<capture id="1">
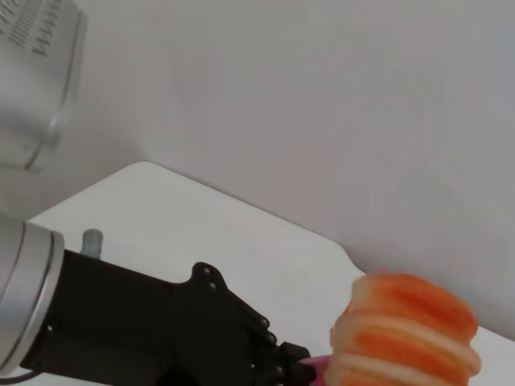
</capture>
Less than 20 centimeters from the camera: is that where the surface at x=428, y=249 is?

No.

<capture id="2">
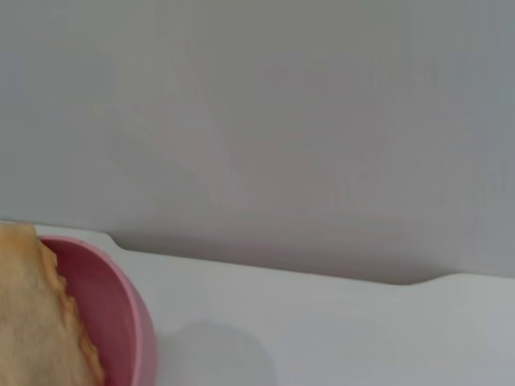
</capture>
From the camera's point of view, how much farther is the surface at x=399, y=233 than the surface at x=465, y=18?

From the viewpoint, the surface at x=399, y=233 is farther than the surface at x=465, y=18 by approximately 14 centimeters.

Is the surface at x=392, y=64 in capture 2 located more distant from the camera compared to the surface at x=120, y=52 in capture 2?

No.

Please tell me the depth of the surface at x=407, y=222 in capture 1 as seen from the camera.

Looking through the camera, the surface at x=407, y=222 in capture 1 is about 45 centimeters away.

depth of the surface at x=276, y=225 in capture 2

The photo places the surface at x=276, y=225 in capture 2 at a depth of 47 centimeters.

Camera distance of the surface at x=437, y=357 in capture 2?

In camera coordinates, the surface at x=437, y=357 in capture 2 has a depth of 37 centimeters.

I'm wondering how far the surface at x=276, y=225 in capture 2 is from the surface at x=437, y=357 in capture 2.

Between the surface at x=437, y=357 in capture 2 and the surface at x=276, y=225 in capture 2, the distance is 18 centimeters.

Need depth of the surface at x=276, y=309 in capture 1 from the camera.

Measured from the camera, the surface at x=276, y=309 in capture 1 is 47 centimeters away.

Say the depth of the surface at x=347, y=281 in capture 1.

The distance between the lens and the surface at x=347, y=281 in capture 1 is 50 centimeters.

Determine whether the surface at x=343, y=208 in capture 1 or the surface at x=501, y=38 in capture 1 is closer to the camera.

Between the surface at x=501, y=38 in capture 1 and the surface at x=343, y=208 in capture 1, the nearer to the camera turns out to be the surface at x=501, y=38 in capture 1.

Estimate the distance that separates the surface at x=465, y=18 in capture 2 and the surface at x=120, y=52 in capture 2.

From the surface at x=465, y=18 in capture 2 to the surface at x=120, y=52 in capture 2 it is 25 centimeters.

